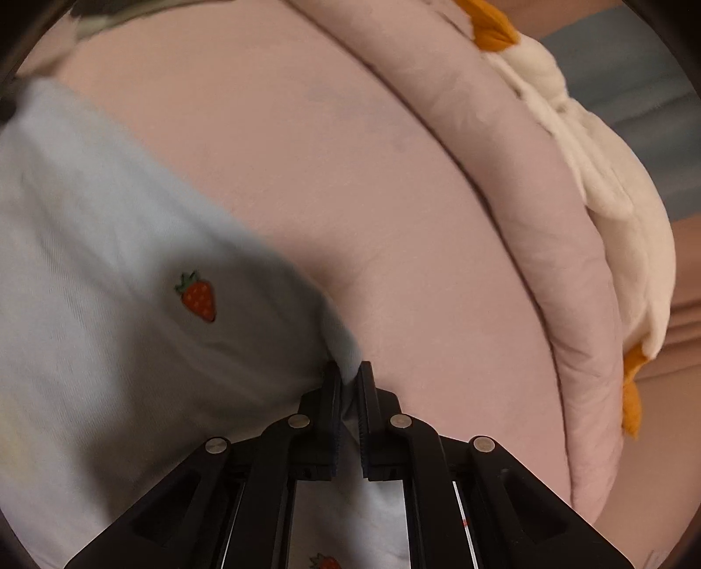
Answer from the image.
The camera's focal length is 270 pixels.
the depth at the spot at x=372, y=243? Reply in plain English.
The camera is 10.9 centimeters from the spot at x=372, y=243.
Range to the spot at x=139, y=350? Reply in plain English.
I'd say 6.3 centimeters.
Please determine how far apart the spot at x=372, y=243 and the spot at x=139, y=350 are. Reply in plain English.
Roughly 9.4 centimeters in a straight line.
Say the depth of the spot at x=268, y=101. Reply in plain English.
9.7 centimeters or so.
